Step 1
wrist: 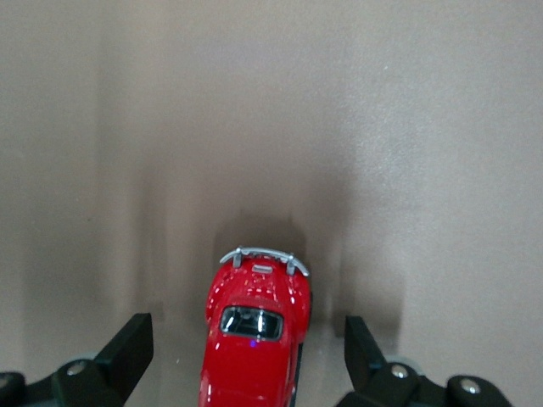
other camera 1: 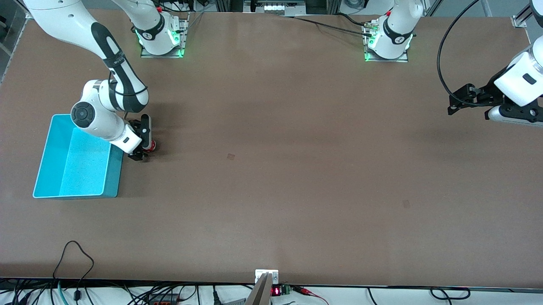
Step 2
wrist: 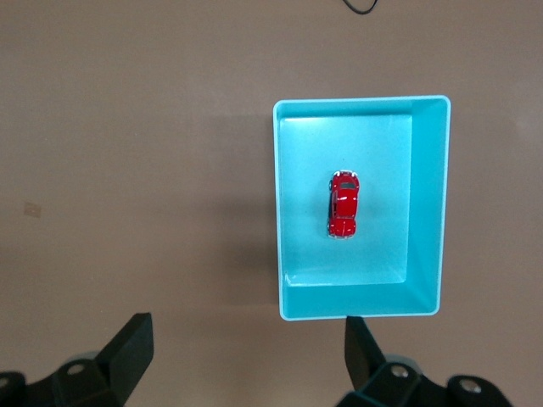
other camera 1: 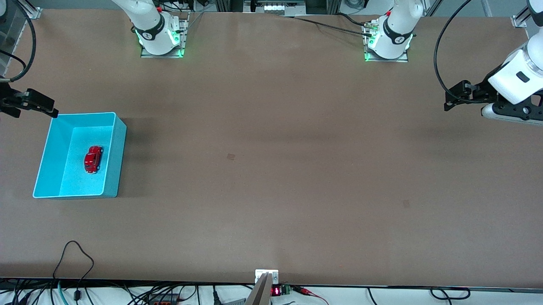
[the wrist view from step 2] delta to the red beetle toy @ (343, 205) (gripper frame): 12.4 cm right, then 1.7 cm up, then 35.8 cm forward.
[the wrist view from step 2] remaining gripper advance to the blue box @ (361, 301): 34.8 cm.
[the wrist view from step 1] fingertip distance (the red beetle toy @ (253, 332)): 4.4 cm.
